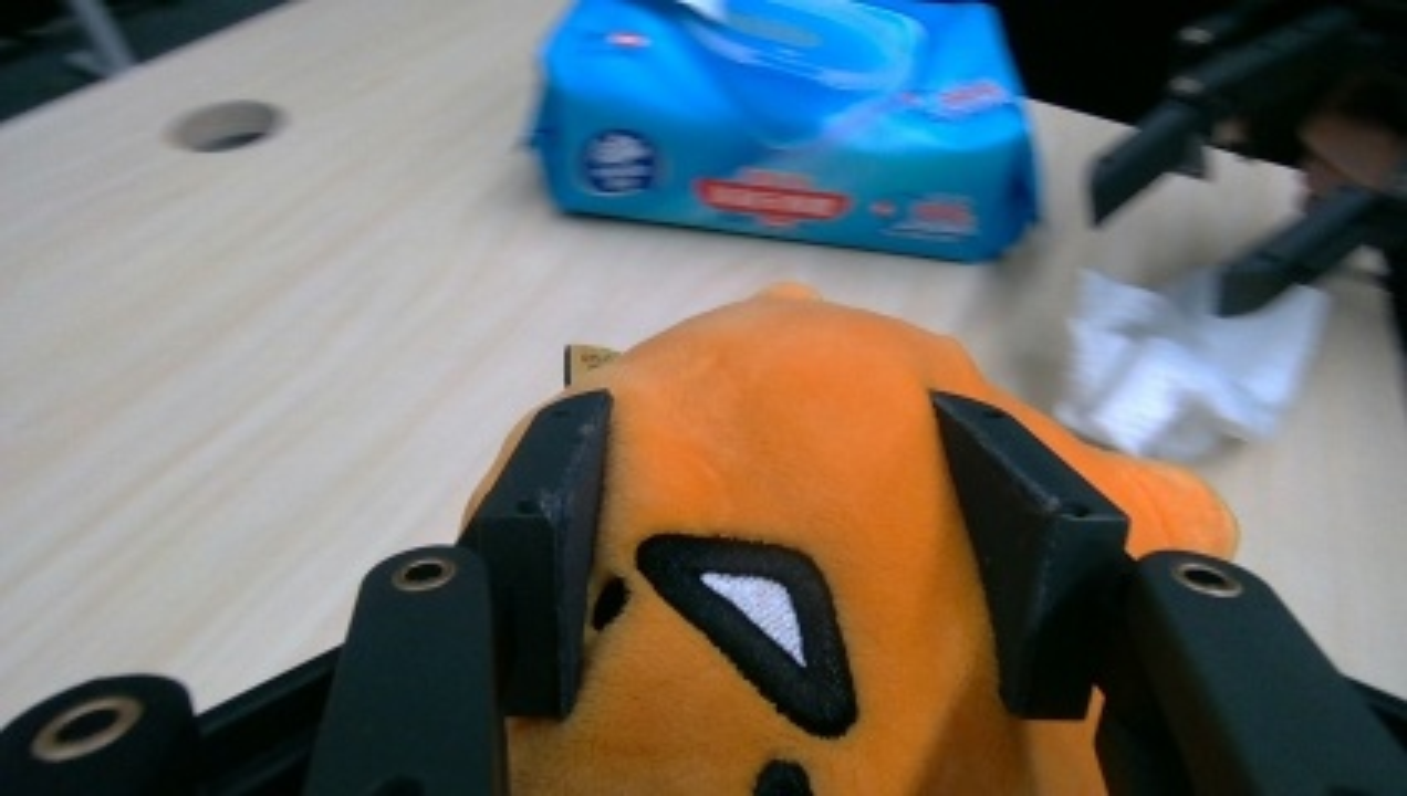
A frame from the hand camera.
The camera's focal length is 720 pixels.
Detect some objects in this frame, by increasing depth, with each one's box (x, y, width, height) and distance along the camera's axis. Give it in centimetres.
crumpled white tissue: [1052, 269, 279, 192]; 21.9 cm
blue wet wipes pack: [531, 0, 508, 262]; 26.8 cm

